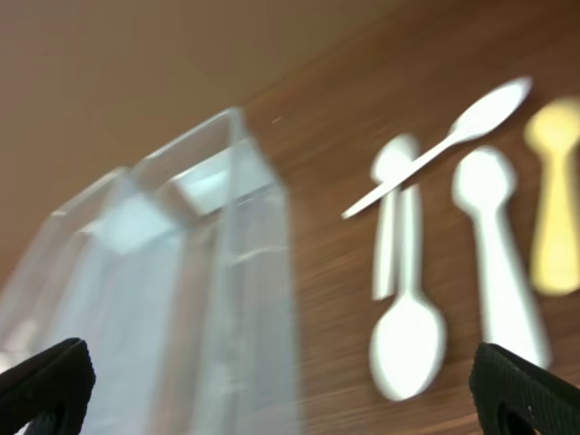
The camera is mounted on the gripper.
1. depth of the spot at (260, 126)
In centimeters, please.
approximately 52.9 centimeters
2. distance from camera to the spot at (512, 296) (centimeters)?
approximately 21.9 centimeters
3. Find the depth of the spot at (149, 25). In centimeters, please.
approximately 51.7 centimeters
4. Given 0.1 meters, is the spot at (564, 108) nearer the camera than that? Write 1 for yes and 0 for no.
0
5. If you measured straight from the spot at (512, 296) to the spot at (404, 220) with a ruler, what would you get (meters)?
approximately 0.097 meters
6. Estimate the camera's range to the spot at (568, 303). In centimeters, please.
approximately 20.8 centimeters
